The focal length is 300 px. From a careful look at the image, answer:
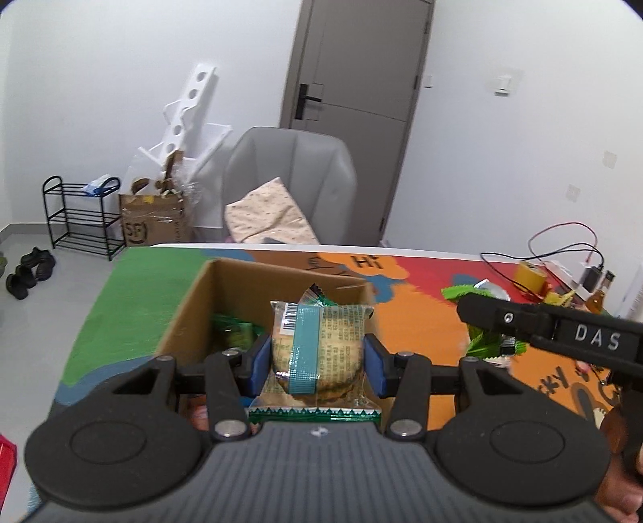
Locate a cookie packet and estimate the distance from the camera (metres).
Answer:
(320,346), 0.134 metres

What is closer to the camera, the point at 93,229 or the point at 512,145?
the point at 512,145

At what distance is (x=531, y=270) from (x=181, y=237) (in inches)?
67.25

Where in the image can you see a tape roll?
[531,274]

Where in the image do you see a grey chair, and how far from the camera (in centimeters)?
(289, 181), 108.7 centimeters

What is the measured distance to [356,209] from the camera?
216.7cm

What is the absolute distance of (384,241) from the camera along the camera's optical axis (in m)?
2.276

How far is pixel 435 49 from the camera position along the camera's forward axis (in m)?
1.477

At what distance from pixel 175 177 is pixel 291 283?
1577 mm

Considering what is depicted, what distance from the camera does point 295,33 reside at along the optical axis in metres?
1.428

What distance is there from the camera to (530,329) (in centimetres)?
10.0

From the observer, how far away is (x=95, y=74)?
1.230 m

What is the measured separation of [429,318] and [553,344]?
0.353 metres

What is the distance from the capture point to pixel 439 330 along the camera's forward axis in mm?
412

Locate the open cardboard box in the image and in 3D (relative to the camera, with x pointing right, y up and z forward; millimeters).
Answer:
(189, 306), at (-102, -29, 221)

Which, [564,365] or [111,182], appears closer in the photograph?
[564,365]

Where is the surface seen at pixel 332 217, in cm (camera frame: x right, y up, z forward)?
(5.1, 18.3, 106.2)

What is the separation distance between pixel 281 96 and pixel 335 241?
117.2cm

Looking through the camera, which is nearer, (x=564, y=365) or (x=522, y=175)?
(x=564, y=365)

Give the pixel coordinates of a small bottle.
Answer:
(599, 298)

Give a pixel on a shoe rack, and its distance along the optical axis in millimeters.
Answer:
(80, 217), 1666 millimeters

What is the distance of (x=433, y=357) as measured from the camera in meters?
0.361

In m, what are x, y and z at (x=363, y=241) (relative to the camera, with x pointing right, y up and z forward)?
(0.349, 0.215, 2.320)
